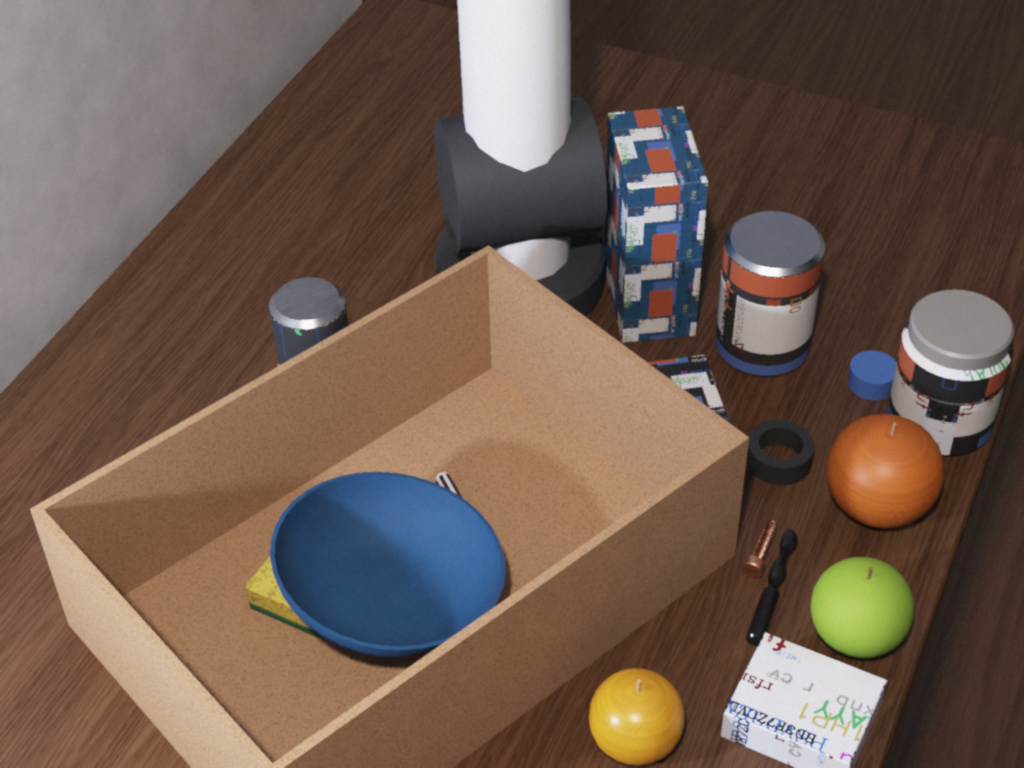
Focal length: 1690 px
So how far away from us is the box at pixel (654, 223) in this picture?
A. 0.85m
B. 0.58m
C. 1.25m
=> C
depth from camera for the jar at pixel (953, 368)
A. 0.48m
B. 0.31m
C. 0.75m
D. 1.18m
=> D
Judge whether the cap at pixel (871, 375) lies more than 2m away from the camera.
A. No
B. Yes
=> A
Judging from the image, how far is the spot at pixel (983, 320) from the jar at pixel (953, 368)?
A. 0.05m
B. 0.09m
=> A
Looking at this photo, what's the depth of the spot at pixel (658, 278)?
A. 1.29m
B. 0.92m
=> A
